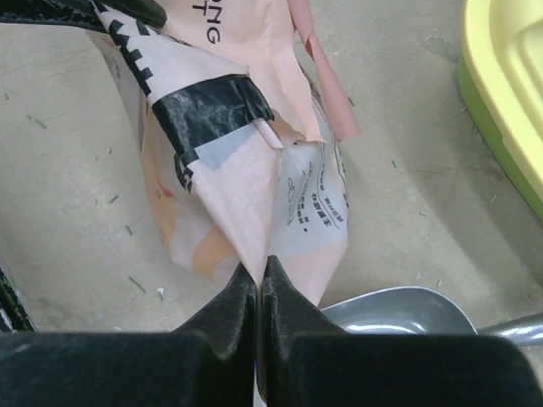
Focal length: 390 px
[INFO] the surface at (75, 34) → the grey scoop located at (386, 311) length (inches): 12
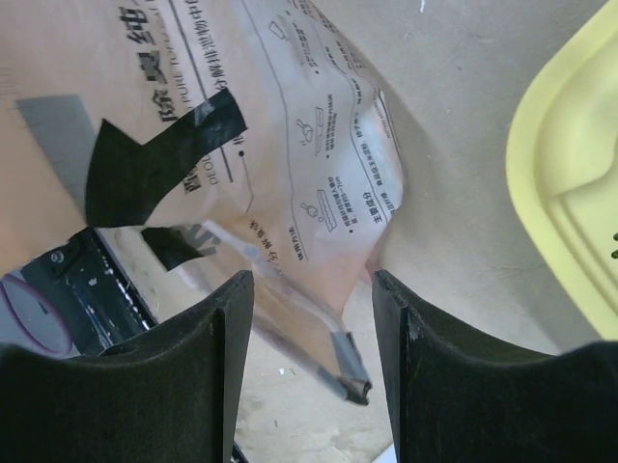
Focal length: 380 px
[INFO] the surface at (300, 40) → the bag located at (281, 145) length (inches): 2
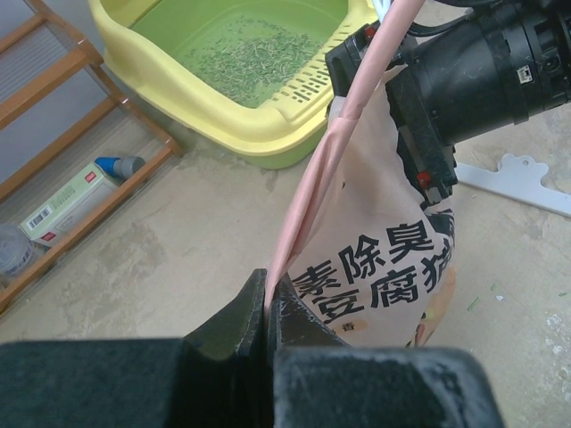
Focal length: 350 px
[INFO] the printed bag located at (384, 268) → the surface at (132, 138) length (inches): 18
